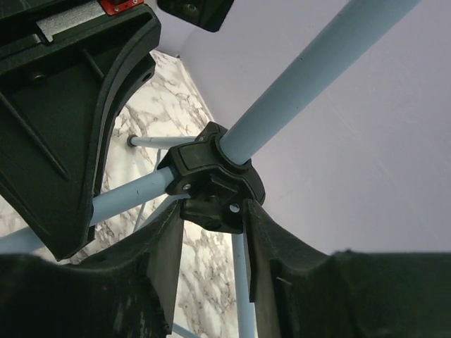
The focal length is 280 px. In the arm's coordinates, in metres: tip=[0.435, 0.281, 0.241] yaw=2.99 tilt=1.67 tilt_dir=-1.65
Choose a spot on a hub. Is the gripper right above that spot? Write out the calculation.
Hub: pixel (212, 177)
Where the gripper would land: (216, 207)
Error right in the image ≈ -0.011 m
Error up in the image ≈ 0.006 m
Image right, in the arm's axes = (cos(yaw), sin(yaw)) = (cos(2.99), sin(2.99)) = (-0.989, 0.151)
Image up, in the arm's axes = (-sin(yaw), cos(yaw)) = (-0.151, -0.989)
Move = error right · image right + error up · image up = -0.011 · (-0.989, 0.151) + 0.006 · (-0.151, -0.989) = (0.010, -0.008) m
Goal = tip + move = (0.435, 0.281) + (0.010, -0.008) = (0.445, 0.273) m
Length of the move = √(0.010² + (-0.008)²) = 0.013 m
Lined up (within 0.02 m)? 0.013 < 0.02, so yes
